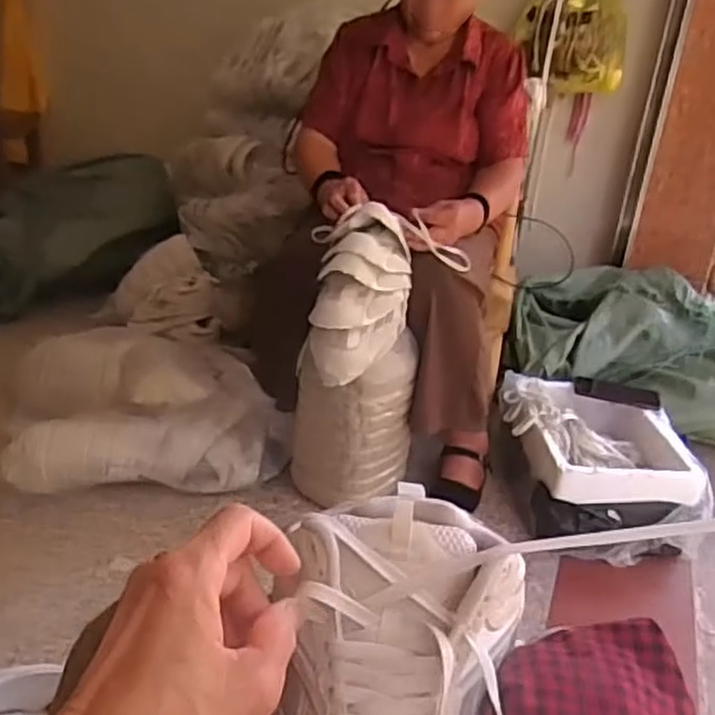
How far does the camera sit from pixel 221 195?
1.867m

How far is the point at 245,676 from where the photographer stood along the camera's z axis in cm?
29.8

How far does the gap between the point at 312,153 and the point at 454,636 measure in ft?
3.768

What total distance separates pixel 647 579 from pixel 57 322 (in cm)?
148.1

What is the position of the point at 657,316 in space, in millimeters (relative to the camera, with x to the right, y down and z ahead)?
(647, -88, 1579)

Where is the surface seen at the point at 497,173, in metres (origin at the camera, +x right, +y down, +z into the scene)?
(0.267, -0.351, 1.394)

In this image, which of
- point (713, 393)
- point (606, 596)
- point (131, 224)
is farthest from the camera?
point (131, 224)

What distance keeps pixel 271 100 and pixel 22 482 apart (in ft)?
3.642

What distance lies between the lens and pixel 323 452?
124.5cm

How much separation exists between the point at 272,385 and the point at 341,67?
617 mm

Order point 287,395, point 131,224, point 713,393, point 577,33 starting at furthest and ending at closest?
point 131,224 > point 577,33 > point 713,393 > point 287,395

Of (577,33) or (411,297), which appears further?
(577,33)

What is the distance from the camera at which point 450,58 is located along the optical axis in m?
1.376

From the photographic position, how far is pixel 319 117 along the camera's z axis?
1383 mm

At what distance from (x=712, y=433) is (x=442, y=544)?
51.27 inches

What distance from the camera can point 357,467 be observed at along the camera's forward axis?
1227mm

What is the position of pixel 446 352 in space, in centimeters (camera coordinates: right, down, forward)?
(14.8, -0.9, 121.7)

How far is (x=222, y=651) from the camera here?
11.90 inches

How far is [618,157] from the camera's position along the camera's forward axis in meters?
1.850

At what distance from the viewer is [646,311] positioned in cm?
158.7

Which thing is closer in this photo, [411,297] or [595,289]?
[411,297]

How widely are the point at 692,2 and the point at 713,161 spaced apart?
0.372 m

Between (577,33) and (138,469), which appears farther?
(577,33)
